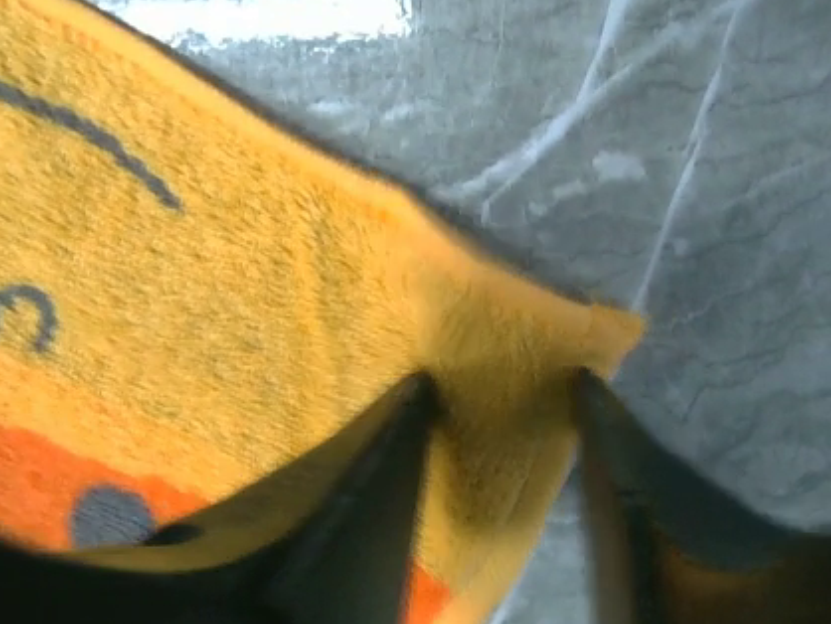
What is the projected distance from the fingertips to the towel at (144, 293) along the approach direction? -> Approximately 1.3 cm
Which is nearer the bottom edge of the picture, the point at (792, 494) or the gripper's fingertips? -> The point at (792, 494)
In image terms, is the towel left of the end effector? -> Yep
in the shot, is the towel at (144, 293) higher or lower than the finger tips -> Higher
